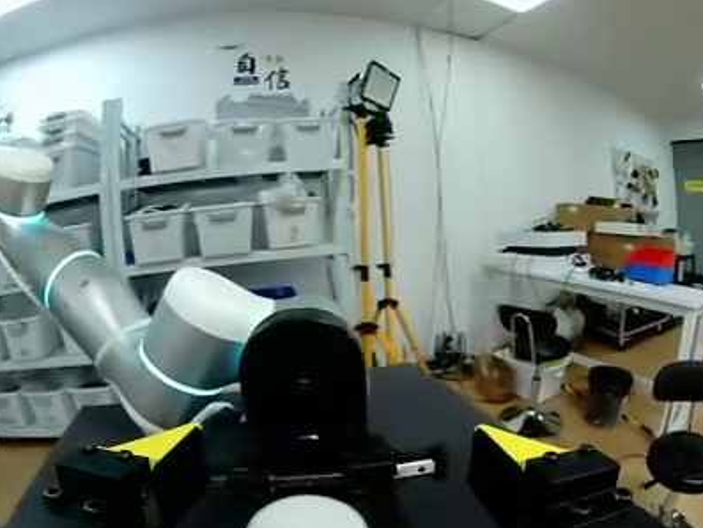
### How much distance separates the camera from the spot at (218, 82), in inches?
Roughly 80.7 in.

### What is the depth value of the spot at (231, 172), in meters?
That's 1.669 m.

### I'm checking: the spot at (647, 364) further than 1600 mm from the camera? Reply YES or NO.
YES

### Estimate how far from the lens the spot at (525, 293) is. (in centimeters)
The spot at (525, 293) sits about 250.1 cm away.

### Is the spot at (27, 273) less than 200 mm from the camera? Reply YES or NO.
NO

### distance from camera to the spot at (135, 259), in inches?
Close to 58.1 in.

